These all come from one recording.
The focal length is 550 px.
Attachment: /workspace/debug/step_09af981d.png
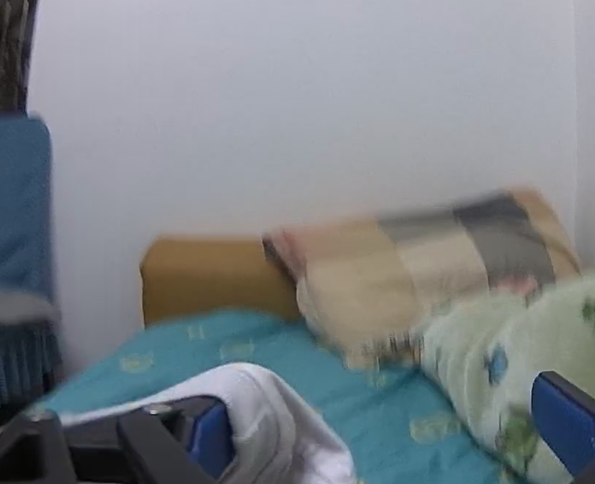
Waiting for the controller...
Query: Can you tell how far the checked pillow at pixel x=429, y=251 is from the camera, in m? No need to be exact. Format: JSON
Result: {"answer_m": 1.1}
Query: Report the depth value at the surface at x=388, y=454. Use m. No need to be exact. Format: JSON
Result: {"answer_m": 0.6}
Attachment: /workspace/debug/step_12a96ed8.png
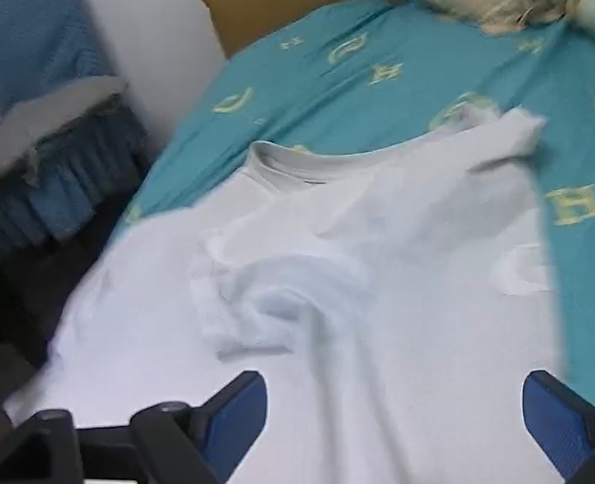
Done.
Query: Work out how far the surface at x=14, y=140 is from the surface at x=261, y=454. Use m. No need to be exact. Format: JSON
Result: {"answer_m": 1.0}
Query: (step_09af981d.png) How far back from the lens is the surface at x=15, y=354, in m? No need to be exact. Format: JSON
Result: {"answer_m": 1.2}
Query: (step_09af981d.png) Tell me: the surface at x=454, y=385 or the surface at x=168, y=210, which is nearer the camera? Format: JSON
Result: {"answer": "surface at x=454, y=385"}
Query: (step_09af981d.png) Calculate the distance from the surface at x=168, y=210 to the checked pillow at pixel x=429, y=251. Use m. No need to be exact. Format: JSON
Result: {"answer_m": 0.7}
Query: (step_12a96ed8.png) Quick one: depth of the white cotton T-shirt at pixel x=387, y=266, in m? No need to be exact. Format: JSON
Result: {"answer_m": 0.4}
